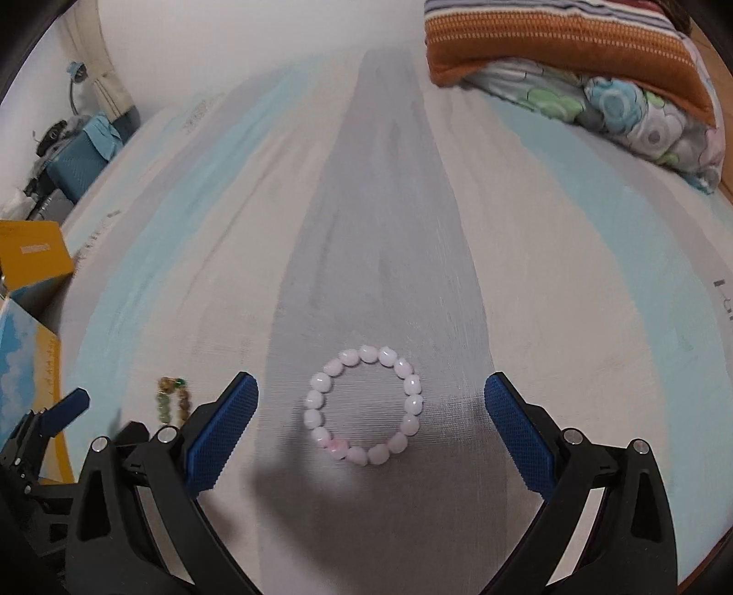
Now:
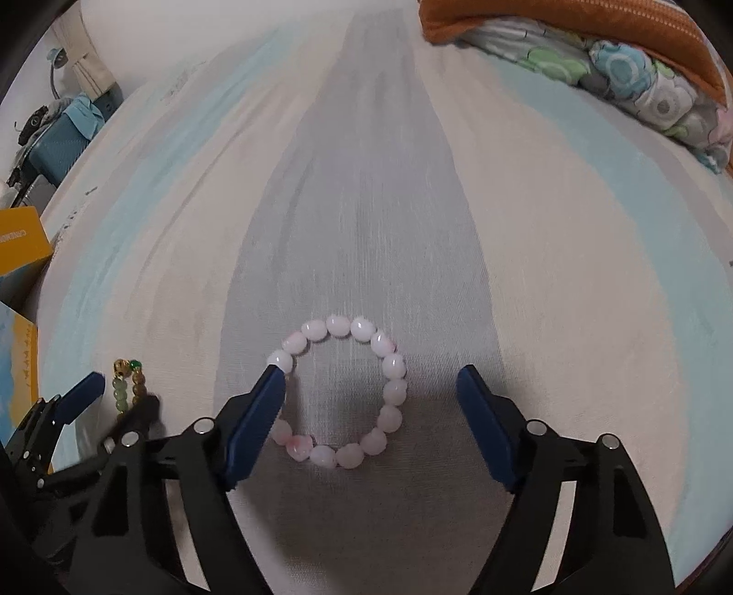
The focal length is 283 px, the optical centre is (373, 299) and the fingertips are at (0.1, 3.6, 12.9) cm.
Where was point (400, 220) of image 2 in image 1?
[416, 267]
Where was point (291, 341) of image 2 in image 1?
[330, 366]
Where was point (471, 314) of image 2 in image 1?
[473, 344]
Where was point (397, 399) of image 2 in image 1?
[415, 410]
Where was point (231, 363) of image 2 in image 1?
[277, 383]
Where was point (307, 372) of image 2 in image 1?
[343, 389]
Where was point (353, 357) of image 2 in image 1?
[380, 377]
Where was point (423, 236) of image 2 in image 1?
[435, 281]
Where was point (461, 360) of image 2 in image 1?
[466, 381]
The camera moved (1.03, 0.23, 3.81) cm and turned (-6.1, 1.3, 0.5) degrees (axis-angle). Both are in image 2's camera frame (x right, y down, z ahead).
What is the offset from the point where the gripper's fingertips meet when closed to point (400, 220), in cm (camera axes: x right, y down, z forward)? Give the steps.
In image 1: (416, 267)
Lens distortion: too large to triangulate
Estimated depth ≈ 16.8 cm
Right of the camera = (x - centre x) × depth / focal length = (400 - 373) × 16.8 / 283 = 1.6 cm
Down from the camera = (y - centre y) × depth / focal length = (220 - 299) × 16.8 / 283 = -4.7 cm
Offset = (right, down, depth) - fingertips = (1.6, -4.7, 16.8) - (0.1, 3.6, 12.9) = (1.5, -8.3, 3.9) cm
If I closed now, would that point be between the fingertips? no
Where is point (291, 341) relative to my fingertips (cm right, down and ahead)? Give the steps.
In image 1: (330, 366)
Lens distortion: small
With the camera's turn undone = (330, 366) rotated by (6.1, -1.3, -0.5) degrees = (325, 335)
Parallax in x = 325 - 291 = 34 px
Pixels from centre = 325 - 373 = -48 px
Depth = (focal length × move right - pixels from centre × move ahead) / parallax = (283 × 1.03 - (-48) × 3.81) / 34 = (291.49 - (-182.88)) / 34 = 474.37 / 34 = 14.0 cm
Right of the camera ≈ -4.2 cm
Down from the camera ≈ 2.2 cm
Offset = (right, down, depth) - fingertips = (-4.2, 2.2, 14.0) - (0.1, 3.6, 12.9) = (-4.3, -1.4, 1.1) cm
If I closed now, would that point be between the fingertips? maybe
